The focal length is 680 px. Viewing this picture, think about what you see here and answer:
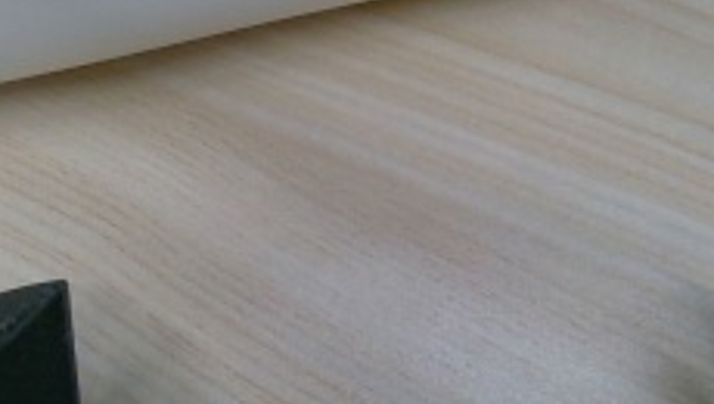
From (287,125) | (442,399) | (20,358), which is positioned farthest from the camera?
(287,125)

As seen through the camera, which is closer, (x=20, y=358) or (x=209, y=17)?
(x=20, y=358)

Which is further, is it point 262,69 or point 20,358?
point 262,69

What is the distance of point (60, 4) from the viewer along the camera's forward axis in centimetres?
13.7

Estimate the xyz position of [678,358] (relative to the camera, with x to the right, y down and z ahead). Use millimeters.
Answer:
(61, 30, 127)

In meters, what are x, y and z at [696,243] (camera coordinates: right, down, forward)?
(0.069, 0.009, 0.139)

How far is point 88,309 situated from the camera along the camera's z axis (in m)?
0.133

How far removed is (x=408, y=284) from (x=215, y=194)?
0.046 m

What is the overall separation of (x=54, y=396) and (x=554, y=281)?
9.4 centimetres

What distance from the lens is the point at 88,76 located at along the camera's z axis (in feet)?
0.535

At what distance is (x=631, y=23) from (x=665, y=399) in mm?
92

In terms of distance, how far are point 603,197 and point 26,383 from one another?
4.55 inches

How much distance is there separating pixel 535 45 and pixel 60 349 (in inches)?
4.99

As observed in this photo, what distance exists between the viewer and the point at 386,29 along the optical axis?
0.169 metres

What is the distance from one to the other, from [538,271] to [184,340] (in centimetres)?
7.2

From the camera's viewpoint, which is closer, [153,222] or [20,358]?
[20,358]

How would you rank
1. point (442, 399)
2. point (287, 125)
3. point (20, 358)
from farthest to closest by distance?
point (287, 125)
point (442, 399)
point (20, 358)

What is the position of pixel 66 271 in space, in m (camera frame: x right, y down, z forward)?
(-0.061, 0.015, 0.138)

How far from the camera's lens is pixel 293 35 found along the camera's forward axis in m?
0.168

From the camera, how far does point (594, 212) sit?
0.469 ft

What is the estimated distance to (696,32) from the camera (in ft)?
0.549

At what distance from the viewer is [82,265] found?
0.138 m

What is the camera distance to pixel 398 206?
0.472ft
